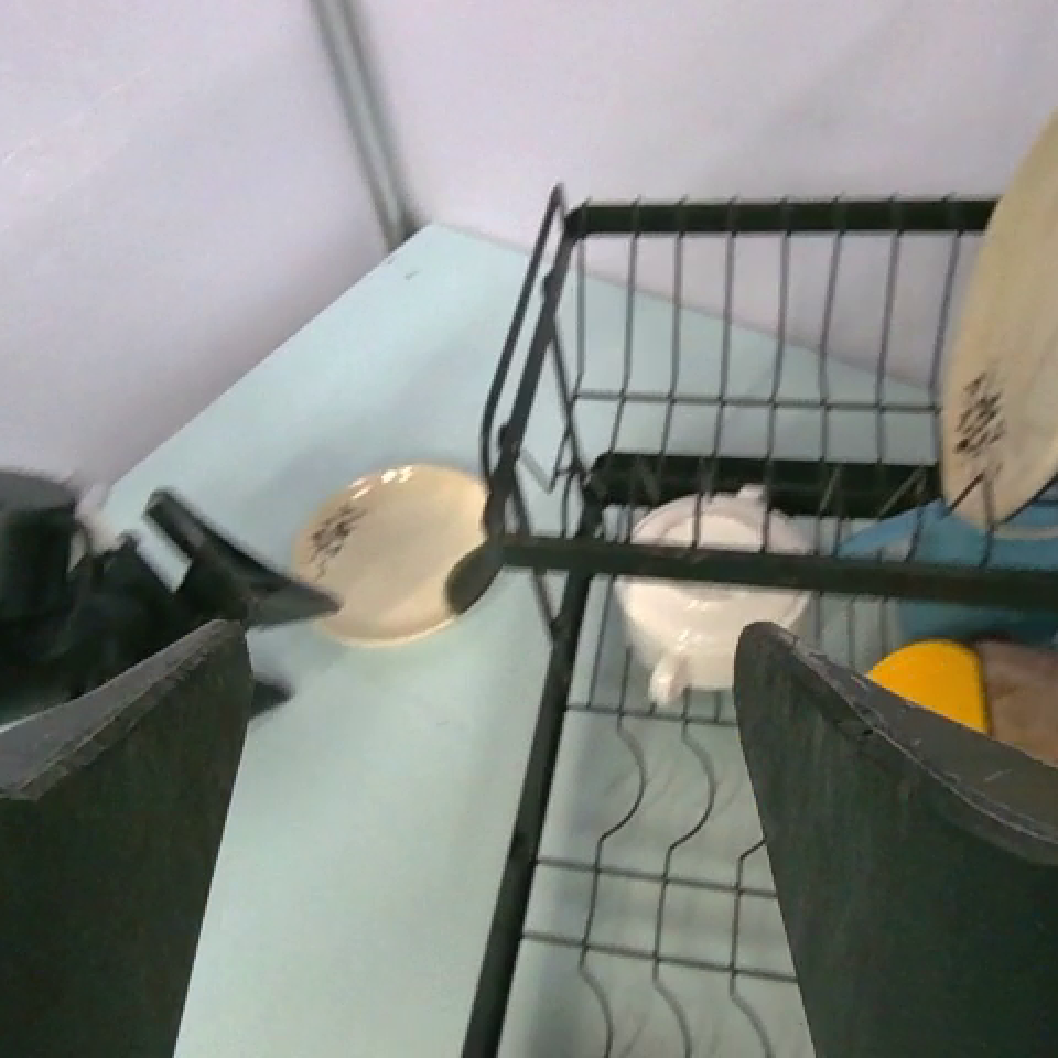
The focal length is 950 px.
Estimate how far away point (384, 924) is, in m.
0.504
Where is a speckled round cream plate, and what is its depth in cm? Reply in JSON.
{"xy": [384, 541], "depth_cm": 66.9}
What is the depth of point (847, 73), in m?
0.556
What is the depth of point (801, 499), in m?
0.569
